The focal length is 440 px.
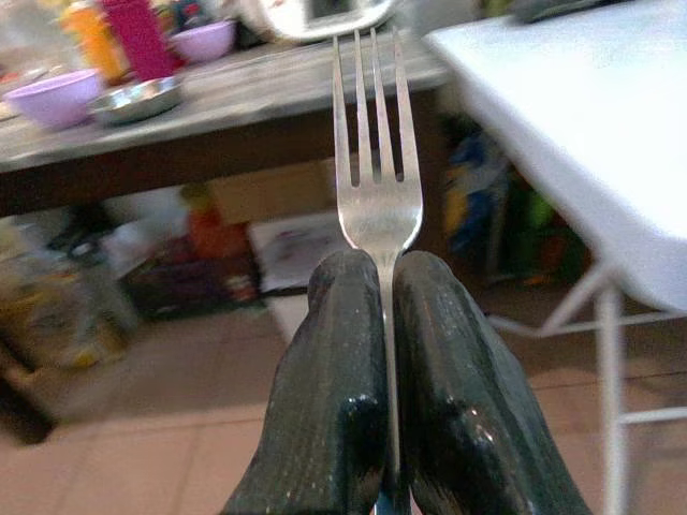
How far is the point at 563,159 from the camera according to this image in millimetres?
302

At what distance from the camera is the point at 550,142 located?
1.068 ft

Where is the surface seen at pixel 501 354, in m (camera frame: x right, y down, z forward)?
(0.024, 0.016, 0.066)

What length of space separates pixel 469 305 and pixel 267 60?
0.886 metres

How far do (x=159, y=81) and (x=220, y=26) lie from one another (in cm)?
34.9

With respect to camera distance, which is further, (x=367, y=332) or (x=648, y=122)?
(x=648, y=122)

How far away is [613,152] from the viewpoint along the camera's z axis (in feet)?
0.952

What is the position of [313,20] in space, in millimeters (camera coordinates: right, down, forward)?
(-62, -453, 859)

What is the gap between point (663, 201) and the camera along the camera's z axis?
9.20 inches

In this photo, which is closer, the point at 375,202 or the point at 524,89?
the point at 375,202

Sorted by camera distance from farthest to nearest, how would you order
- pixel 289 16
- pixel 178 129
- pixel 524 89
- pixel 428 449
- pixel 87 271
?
pixel 87 271 → pixel 289 16 → pixel 178 129 → pixel 524 89 → pixel 428 449

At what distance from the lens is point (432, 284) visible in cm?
7.6

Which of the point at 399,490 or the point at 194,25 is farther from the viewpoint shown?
the point at 194,25

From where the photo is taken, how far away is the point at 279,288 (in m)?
0.994

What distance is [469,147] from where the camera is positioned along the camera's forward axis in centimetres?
94.6

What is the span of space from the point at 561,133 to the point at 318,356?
33.6cm

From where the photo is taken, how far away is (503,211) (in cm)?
99.8

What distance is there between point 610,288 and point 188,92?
743 mm

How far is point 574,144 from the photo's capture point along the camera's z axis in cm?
31.2

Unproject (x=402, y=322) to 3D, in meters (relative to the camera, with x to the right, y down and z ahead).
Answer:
(0.010, 0.013, 0.076)

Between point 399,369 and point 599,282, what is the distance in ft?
2.230

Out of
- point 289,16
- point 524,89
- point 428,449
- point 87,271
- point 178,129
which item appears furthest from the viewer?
point 87,271

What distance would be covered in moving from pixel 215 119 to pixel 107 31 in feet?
1.896
